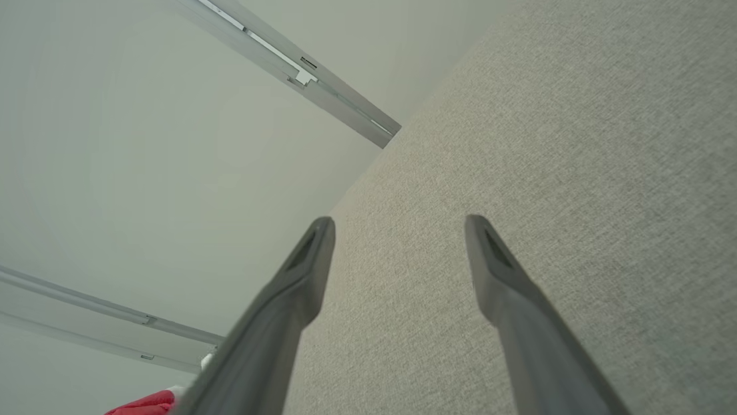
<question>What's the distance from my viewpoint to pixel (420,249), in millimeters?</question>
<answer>259</answer>
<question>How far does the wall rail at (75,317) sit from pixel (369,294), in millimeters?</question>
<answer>1211</answer>
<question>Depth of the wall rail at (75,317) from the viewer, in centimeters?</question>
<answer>104.9</answer>
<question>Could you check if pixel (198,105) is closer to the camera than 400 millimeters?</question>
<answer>No</answer>
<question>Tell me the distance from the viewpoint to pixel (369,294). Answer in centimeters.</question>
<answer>28.8</answer>
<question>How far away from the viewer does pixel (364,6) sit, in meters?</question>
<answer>0.606</answer>
